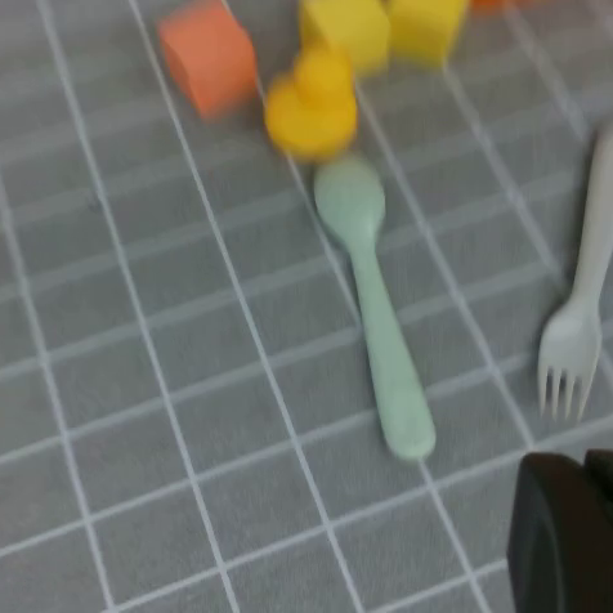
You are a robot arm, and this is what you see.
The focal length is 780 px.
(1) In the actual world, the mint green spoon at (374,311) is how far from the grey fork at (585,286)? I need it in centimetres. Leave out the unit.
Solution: 10.4
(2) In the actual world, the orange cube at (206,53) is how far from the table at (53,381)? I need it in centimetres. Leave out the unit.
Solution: 18.5
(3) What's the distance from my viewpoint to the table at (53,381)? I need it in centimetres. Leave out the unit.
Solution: 38.3
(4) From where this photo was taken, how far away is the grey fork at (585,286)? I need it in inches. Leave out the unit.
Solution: 15.1
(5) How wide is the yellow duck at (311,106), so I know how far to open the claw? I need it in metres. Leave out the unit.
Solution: 0.047
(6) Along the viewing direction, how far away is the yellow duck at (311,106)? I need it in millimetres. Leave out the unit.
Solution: 404
